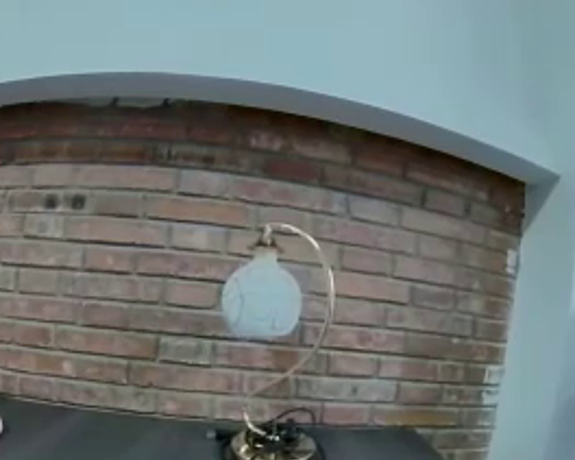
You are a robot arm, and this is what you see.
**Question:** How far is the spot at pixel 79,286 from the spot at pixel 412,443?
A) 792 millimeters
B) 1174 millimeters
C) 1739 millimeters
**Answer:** A

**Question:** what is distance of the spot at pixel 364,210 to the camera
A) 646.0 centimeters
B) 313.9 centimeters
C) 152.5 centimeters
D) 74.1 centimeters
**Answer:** D

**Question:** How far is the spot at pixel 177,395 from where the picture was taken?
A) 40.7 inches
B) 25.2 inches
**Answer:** B

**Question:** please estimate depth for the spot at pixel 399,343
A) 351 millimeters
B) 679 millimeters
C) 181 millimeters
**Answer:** B

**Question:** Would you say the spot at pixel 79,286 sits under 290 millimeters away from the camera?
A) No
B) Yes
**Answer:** A

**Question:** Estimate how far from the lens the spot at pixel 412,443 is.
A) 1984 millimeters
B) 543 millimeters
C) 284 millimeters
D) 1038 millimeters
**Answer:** B

